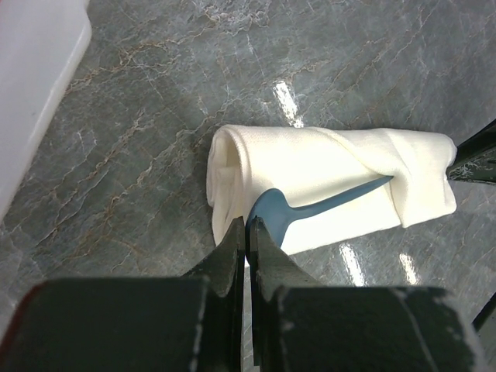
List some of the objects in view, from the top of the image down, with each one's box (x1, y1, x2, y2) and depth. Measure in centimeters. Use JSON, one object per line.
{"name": "white plastic container", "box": [0, 0, 91, 222], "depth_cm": 6.7}
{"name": "white cloth", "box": [207, 126, 456, 254], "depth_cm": 19.4}

